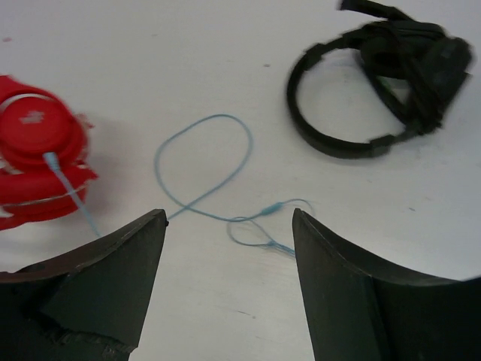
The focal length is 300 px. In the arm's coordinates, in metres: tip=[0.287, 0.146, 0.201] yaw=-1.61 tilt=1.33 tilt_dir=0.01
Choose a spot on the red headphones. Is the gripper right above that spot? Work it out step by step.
Red headphones: at (39, 125)
Going straight down, the gripper lands at: (268, 273)
Offset right in the image ~ -0.185 m
Offset up in the image ~ 0.108 m
Image right, in the arm's axes = (cos(yaw), sin(yaw)) = (cos(-1.61), sin(-1.61)) = (-0.039, -0.999)
Image up, in the arm's axes = (-sin(yaw), cos(yaw)) = (0.999, -0.039)
Move = offset right * image right + offset up * image up = -0.185 * (-0.039, -0.999) + 0.108 * (0.999, -0.039) = (0.115, 0.181) m
New position = tip + move = (0.287, 0.146) + (0.115, 0.181) = (0.402, 0.327) m
Length of the move = sqrt(0.115**2 + 0.181**2) = 0.214 m
Lined up (within 0.02 m)? 0.214 >= 0.02, so no
